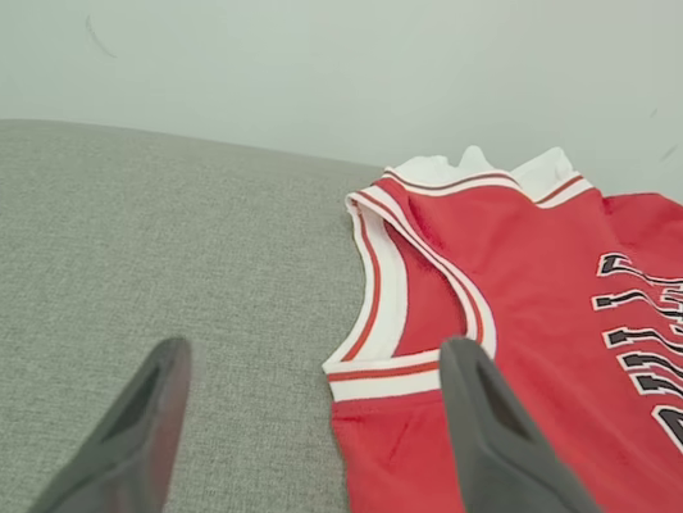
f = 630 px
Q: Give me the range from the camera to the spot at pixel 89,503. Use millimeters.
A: Around 70 mm.
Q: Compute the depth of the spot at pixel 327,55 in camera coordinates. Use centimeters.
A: Around 58.5 cm.
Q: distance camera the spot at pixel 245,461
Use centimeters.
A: Around 21.8 cm.
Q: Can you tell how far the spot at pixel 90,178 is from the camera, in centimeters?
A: Around 37.4 cm.
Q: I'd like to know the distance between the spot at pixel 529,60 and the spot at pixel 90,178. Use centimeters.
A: Around 40.8 cm.
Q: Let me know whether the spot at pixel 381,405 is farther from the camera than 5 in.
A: Yes.
